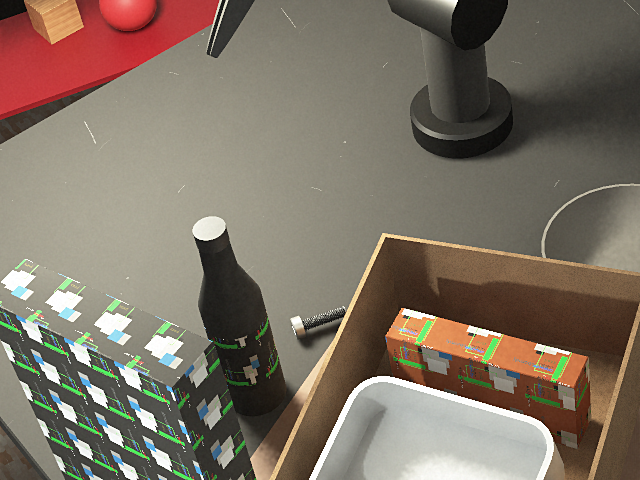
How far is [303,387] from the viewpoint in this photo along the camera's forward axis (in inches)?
58.60

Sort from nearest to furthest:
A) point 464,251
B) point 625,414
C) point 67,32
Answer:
point 625,414
point 464,251
point 67,32

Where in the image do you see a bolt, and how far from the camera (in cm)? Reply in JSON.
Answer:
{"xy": [315, 321], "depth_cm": 152.8}

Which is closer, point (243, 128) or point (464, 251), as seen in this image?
point (464, 251)

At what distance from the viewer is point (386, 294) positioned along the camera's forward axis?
147.8 cm

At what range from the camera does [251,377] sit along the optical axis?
4.698 feet

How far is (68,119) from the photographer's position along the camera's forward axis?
6.056 ft

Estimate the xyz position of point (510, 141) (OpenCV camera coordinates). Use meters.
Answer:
(0.214, -0.111, 1.695)

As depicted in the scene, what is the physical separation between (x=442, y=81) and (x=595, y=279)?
0.350m

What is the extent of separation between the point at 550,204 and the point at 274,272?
30.5 centimetres

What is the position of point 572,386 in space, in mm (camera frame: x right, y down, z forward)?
(221, 128, 1320)

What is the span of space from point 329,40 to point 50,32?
1.776 ft

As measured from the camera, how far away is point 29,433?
150.2 cm

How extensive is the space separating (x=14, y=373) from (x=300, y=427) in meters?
0.395

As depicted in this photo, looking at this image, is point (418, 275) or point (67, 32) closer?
point (418, 275)

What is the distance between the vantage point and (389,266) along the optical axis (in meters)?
1.473

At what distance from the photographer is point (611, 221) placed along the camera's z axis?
1564 millimetres

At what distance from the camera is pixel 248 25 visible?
1.925m
